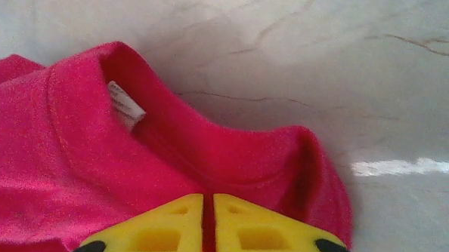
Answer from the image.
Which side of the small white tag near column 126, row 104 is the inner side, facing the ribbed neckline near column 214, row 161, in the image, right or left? right
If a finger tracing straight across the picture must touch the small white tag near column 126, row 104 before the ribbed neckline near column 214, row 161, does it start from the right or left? left
